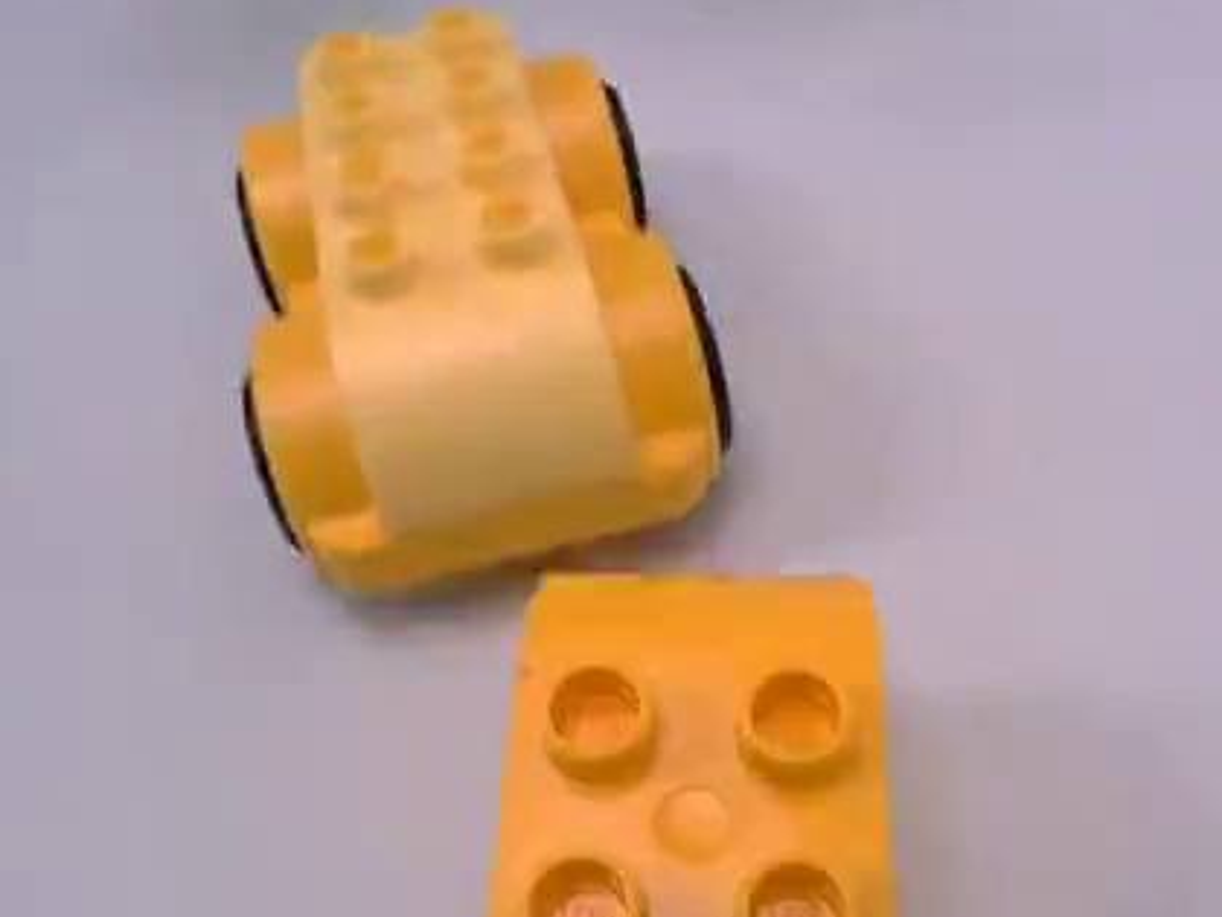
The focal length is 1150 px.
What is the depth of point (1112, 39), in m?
0.226
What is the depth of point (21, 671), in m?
0.160
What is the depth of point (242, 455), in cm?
18.1
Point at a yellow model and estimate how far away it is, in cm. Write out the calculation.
Location: (484, 379)
Edge pixels: (255, 341), (652, 237)
Span in pixels = sqrt((652 - 255)^2 + (341 - 237)^2) = 410 px
Real span: about 5.2 cm
Depth = focal length * real span / span in pixels = 1150 * 5.2 / 410 = 14.6 cm
